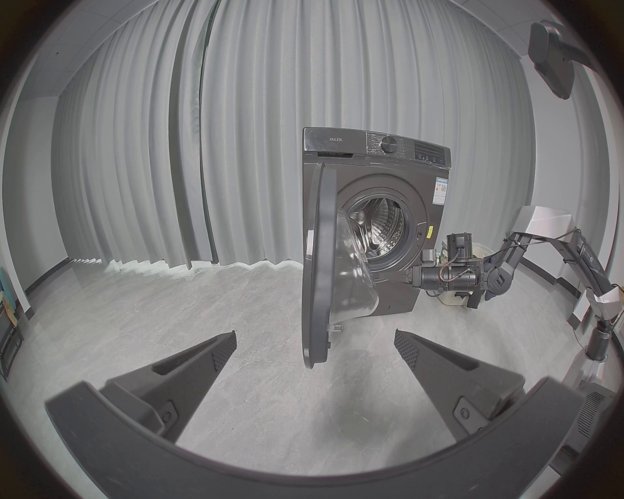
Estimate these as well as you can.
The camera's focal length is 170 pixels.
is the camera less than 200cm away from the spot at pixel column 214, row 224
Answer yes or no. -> yes
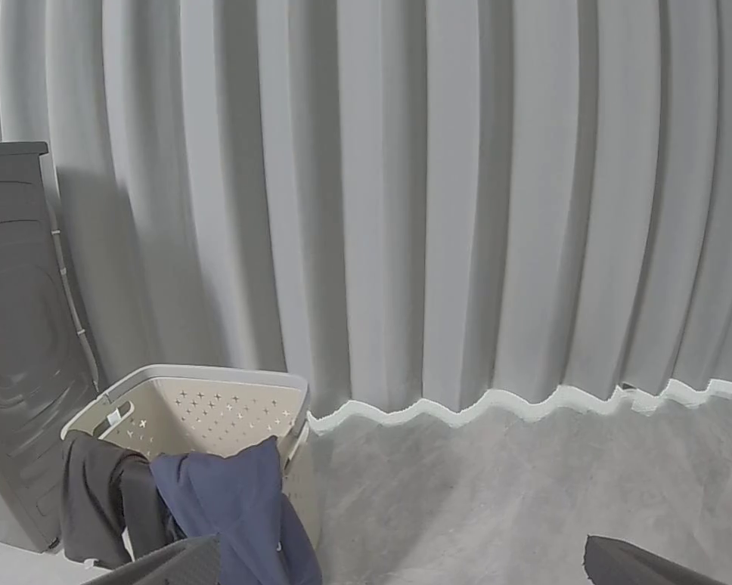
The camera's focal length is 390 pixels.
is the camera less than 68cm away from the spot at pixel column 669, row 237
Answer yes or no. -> no
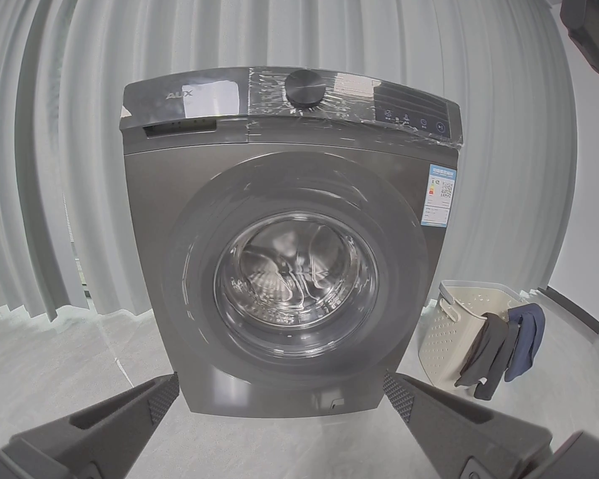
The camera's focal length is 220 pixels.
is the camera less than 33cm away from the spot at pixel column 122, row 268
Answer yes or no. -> no
